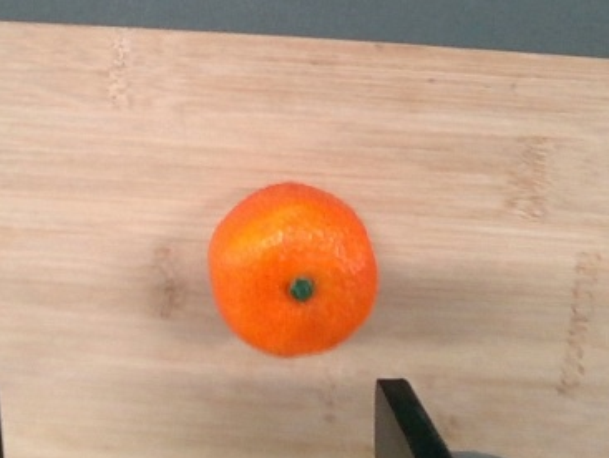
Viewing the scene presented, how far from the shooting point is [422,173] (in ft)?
0.95

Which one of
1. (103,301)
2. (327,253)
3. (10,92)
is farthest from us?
(103,301)

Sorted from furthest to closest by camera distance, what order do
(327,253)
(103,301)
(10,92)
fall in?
1. (103,301)
2. (10,92)
3. (327,253)

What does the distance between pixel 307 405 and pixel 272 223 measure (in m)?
0.11

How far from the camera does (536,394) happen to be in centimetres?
31.5

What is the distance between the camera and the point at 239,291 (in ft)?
0.79

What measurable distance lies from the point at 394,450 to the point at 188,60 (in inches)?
7.46

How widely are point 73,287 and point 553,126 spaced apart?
225mm

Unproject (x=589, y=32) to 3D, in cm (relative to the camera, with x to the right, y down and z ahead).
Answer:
(12.6, -8.8, 29.4)

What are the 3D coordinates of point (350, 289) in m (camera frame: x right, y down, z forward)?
(0.016, 0.022, 0.243)

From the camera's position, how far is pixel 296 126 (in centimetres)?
28.1

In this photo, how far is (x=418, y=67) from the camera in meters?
0.28

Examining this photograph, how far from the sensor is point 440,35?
0.949 feet

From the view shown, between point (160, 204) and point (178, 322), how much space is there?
56 mm

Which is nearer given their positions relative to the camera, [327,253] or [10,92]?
[327,253]

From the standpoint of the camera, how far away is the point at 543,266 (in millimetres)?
302

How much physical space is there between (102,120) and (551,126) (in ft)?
0.64

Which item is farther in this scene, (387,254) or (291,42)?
(387,254)

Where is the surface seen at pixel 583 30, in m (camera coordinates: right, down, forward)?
(0.123, -0.088, 0.294)

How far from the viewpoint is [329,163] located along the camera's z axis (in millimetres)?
285

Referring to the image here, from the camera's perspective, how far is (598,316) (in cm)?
30.9

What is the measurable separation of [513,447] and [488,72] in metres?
0.17

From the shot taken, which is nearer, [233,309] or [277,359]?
[233,309]
